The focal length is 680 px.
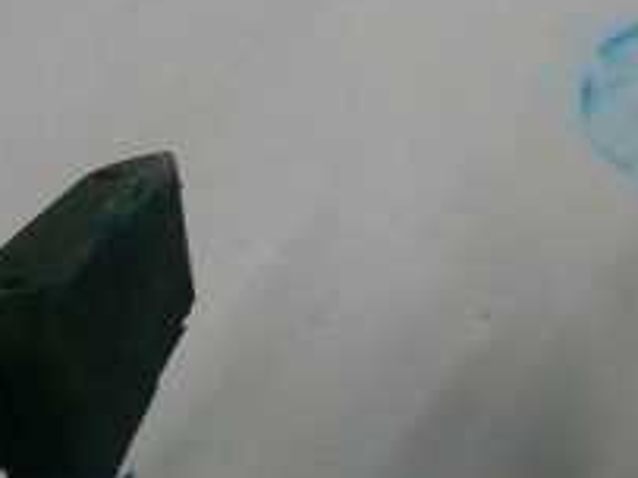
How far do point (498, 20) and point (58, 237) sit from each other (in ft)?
0.436

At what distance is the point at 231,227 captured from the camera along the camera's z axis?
0.168 metres

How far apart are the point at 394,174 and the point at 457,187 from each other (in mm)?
16

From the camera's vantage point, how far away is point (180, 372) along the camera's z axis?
5.95 inches

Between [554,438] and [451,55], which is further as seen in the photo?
[451,55]

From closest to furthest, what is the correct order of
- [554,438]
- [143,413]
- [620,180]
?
[143,413] → [554,438] → [620,180]

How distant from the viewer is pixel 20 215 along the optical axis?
7.62 inches

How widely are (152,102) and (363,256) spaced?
0.087 m

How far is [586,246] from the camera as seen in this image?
13.4cm

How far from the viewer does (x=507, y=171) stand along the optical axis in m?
0.150

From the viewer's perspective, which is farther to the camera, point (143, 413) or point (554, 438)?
point (554, 438)

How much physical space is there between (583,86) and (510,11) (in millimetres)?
33

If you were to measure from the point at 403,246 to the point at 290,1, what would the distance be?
95 mm

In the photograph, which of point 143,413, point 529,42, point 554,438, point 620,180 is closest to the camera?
point 143,413

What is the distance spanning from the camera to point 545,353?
12.6 centimetres

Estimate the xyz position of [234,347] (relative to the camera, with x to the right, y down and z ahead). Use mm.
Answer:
(-18, 23, 150)

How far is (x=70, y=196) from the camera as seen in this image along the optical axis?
9.3 centimetres

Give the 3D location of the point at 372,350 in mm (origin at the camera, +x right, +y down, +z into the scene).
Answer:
(11, 23, 139)

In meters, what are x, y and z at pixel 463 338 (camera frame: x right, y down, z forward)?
(0.029, 0.020, 0.133)

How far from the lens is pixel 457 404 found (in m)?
0.127

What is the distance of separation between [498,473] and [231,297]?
0.231ft

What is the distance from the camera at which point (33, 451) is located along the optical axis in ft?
0.253

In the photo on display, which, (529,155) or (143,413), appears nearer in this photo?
(143,413)
